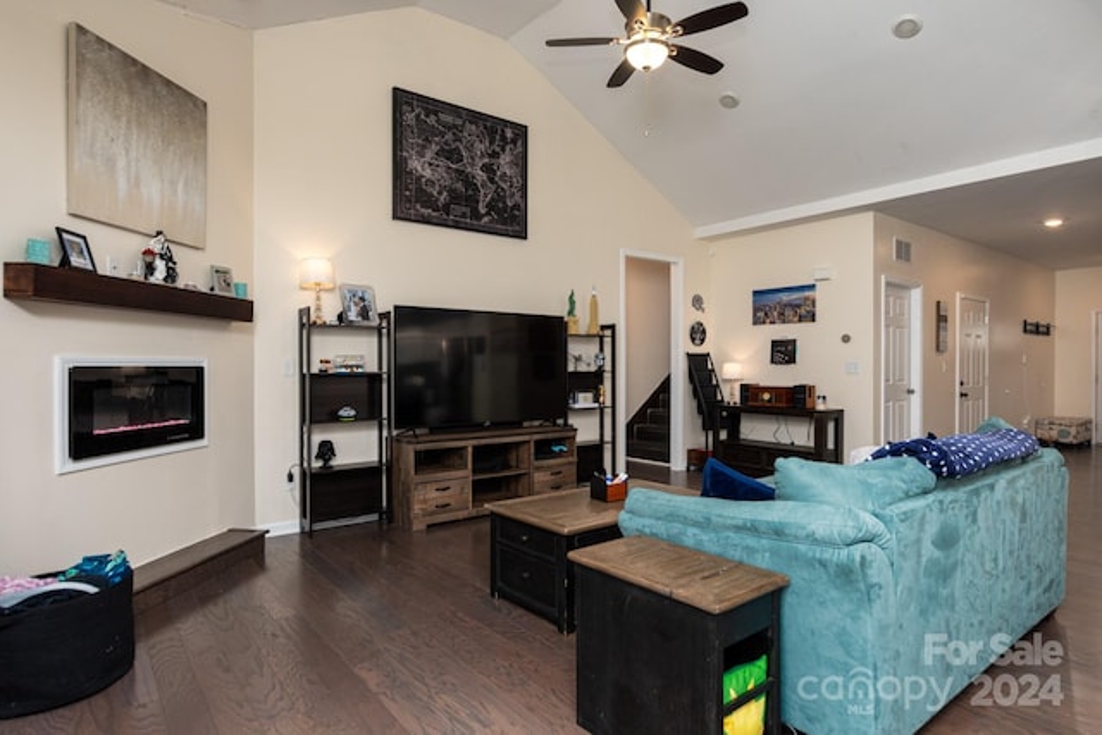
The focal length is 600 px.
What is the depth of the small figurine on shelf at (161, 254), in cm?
335.7
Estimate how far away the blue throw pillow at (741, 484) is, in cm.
220.1
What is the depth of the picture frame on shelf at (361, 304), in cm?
456.8
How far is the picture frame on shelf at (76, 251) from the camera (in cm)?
286.4
